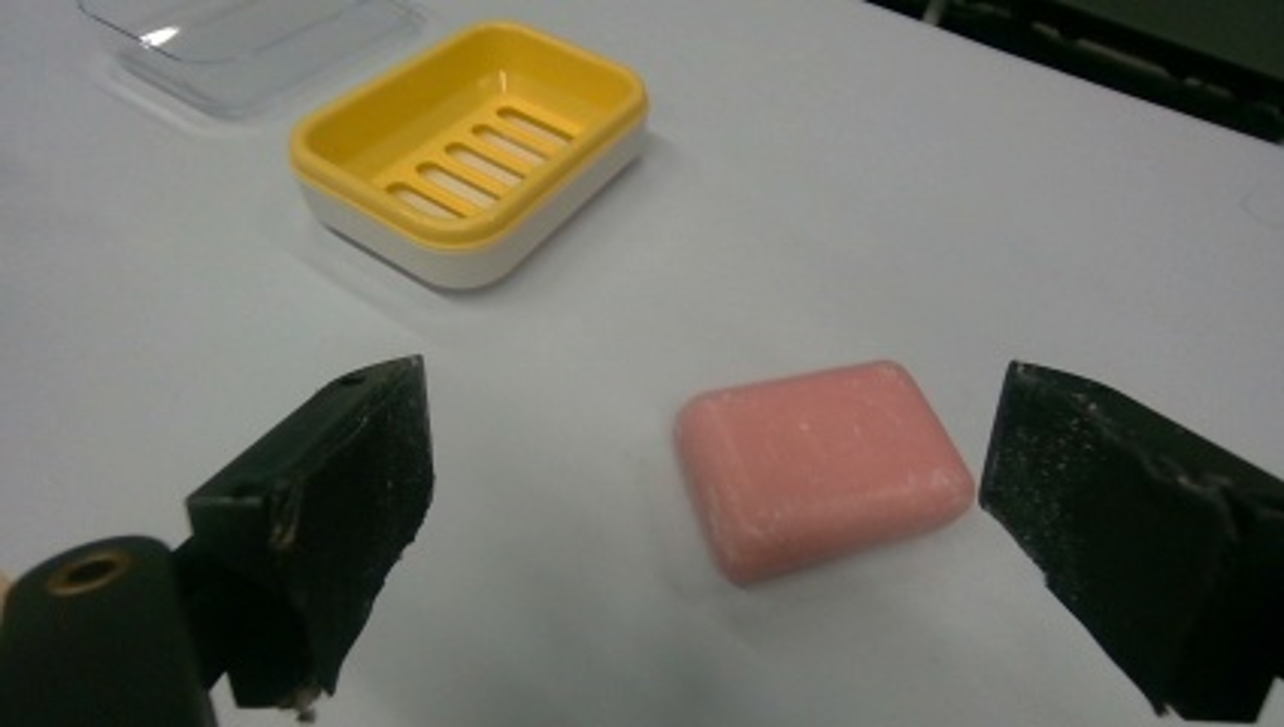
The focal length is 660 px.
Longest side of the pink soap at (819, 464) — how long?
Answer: 79mm
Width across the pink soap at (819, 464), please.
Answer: 53mm
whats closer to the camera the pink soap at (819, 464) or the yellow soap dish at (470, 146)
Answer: The pink soap
